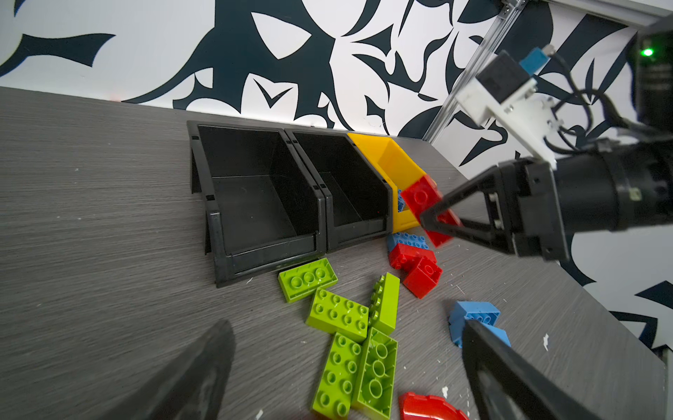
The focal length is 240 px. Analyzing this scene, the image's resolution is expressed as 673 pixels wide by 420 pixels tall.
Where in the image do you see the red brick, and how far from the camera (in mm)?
(419, 196), 239 mm

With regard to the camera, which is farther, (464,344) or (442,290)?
(442,290)

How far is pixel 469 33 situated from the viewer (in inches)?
26.05

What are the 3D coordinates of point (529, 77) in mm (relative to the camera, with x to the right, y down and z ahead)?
(139, -86, 176)

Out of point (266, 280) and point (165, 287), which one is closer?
point (165, 287)

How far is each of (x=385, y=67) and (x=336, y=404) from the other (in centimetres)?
65.1

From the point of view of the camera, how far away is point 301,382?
21.6cm

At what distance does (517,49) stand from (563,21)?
0.319ft

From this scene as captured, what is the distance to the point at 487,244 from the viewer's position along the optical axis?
196mm

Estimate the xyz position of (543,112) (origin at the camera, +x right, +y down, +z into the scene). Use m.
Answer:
(0.158, -0.066, 0.185)

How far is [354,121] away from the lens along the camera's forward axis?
0.685 metres

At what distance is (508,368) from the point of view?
0.225ft

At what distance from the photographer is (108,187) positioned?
0.900 feet

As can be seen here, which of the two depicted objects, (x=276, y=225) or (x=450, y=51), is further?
(x=450, y=51)

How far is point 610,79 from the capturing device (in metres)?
0.531

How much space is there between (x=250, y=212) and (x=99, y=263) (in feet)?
0.493

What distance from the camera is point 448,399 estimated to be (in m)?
0.255

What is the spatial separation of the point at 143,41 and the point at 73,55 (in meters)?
0.095
